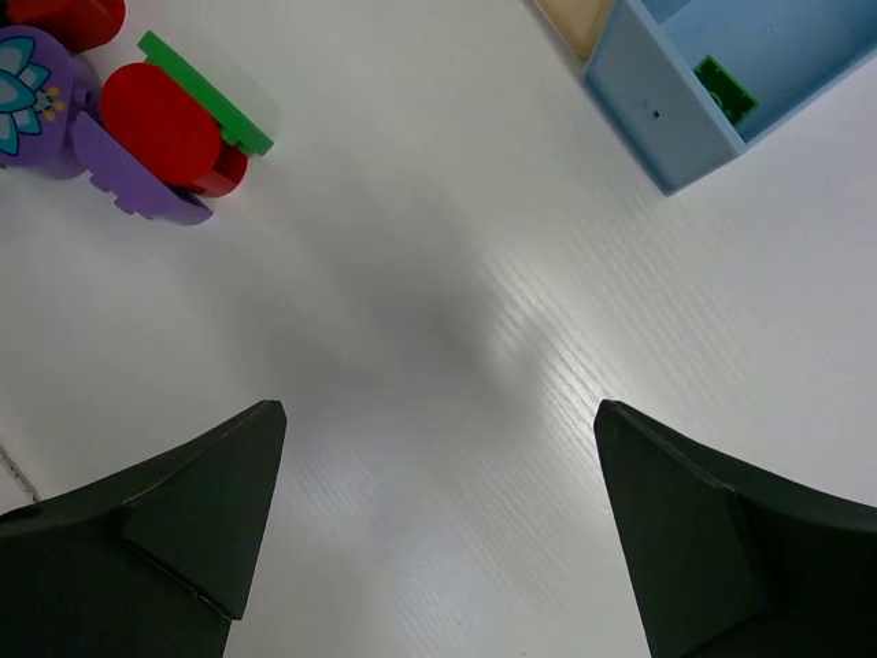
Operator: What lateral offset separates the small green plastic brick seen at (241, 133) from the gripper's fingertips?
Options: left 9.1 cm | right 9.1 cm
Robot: left 9.1 cm
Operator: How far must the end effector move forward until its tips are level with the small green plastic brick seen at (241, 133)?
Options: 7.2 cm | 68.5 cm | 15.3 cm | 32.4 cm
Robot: 15.3 cm
